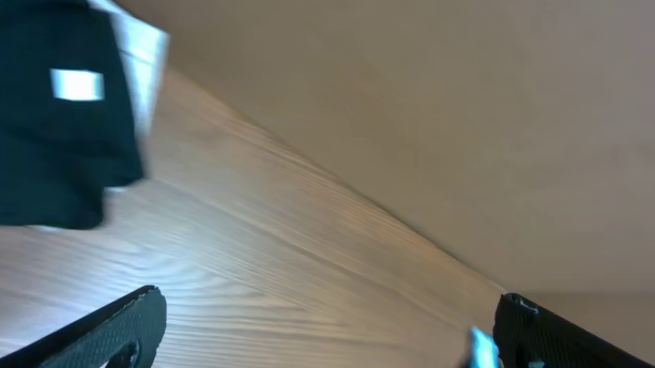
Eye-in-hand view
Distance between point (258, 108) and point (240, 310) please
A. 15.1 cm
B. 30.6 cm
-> B. 30.6 cm
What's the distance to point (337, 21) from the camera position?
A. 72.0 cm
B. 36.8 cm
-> B. 36.8 cm
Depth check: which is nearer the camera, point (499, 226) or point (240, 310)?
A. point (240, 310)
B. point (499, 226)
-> A. point (240, 310)
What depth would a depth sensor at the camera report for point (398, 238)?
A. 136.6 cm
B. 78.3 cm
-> B. 78.3 cm
